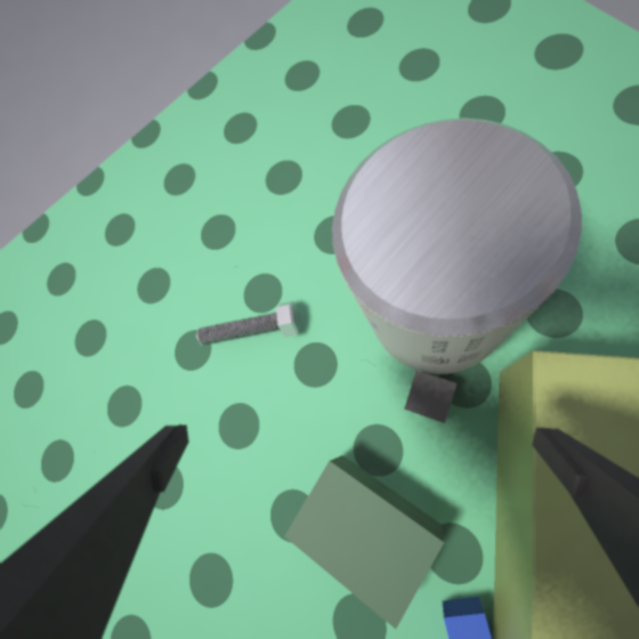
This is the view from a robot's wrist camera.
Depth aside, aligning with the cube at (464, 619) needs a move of 5.3 centimetres to the right and 12.0 centimetres down.
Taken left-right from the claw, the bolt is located 5.0 centimetres to the left.
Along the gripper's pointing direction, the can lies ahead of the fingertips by 3.7 centimetres.
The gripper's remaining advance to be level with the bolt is 13.5 centimetres.
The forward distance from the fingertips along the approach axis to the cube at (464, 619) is 3.4 centimetres.
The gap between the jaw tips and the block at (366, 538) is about 10.4 centimetres.
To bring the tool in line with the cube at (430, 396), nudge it right.
